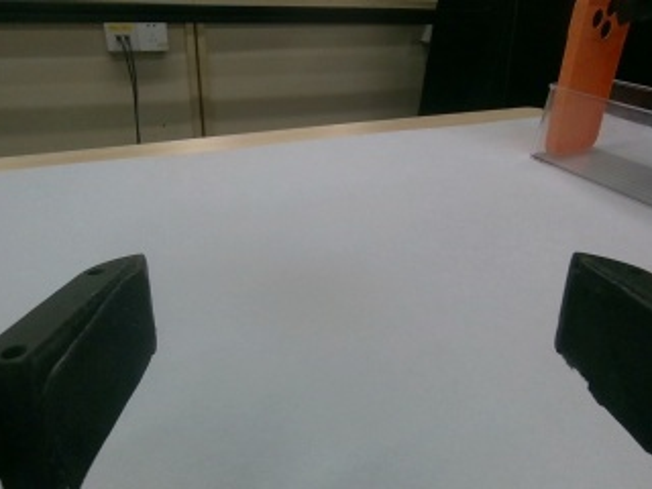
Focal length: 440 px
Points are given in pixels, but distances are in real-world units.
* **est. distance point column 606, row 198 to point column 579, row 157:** 5 cm
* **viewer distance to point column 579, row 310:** 9 cm
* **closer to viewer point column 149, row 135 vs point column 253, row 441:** point column 253, row 441
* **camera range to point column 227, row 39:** 143 cm
